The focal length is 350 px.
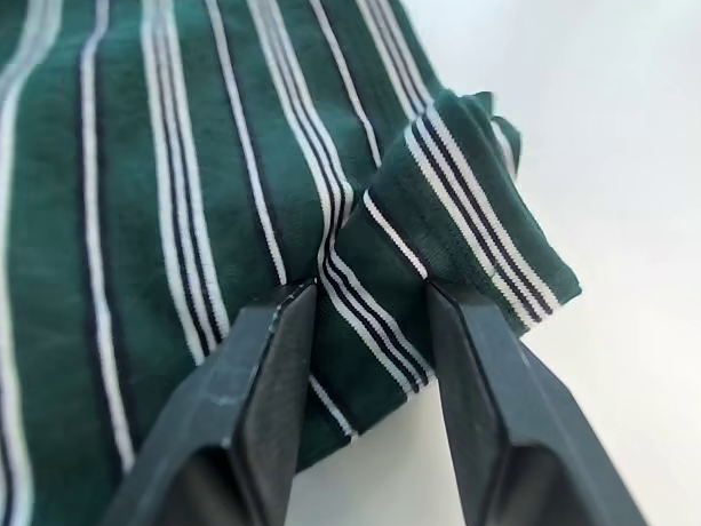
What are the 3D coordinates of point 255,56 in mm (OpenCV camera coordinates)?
(-32, -70, 123)

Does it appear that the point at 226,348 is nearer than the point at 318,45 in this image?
Yes

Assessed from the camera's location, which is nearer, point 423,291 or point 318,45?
point 423,291

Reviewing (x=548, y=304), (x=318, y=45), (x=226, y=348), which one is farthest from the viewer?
(x=318, y=45)

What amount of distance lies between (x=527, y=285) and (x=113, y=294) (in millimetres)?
106

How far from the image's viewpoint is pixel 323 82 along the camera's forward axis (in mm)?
123

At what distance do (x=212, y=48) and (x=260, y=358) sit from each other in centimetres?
11.1

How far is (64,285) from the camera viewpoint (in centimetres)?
8.3

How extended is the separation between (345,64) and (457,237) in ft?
0.26

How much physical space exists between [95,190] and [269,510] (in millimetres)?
89

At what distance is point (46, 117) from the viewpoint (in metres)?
0.10

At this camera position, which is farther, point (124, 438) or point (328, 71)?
point (328, 71)

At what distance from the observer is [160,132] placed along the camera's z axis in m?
0.10

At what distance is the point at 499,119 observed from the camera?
10.3 centimetres

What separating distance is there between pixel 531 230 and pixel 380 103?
0.223 feet

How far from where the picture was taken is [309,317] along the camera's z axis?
0.281 ft

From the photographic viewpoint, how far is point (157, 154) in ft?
0.33

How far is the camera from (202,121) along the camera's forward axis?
10.8 centimetres

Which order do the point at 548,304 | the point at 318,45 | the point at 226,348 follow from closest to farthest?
the point at 226,348 → the point at 548,304 → the point at 318,45

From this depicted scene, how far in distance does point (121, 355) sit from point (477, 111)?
10.5cm

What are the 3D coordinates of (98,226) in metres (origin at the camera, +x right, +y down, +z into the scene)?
(-0.064, -0.009, 0.091)

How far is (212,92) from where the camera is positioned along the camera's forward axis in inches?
4.50

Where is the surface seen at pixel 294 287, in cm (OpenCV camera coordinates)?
(-1.4, 0.6, 8.5)
